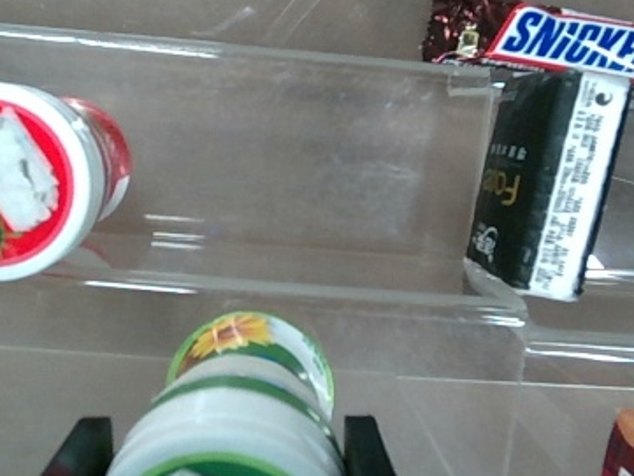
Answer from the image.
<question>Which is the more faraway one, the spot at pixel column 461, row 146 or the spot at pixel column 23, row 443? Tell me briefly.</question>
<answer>Farther: the spot at pixel column 461, row 146</answer>
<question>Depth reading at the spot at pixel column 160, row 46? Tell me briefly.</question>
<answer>I'd say 13.1 inches.</answer>
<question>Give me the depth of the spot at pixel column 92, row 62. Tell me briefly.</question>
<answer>About 13.0 inches from the camera.</answer>
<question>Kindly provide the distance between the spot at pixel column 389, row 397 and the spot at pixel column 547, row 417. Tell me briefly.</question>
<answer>approx 2.5 inches</answer>
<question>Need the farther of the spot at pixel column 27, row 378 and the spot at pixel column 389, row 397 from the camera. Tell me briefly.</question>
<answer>The farther one is the spot at pixel column 27, row 378.</answer>
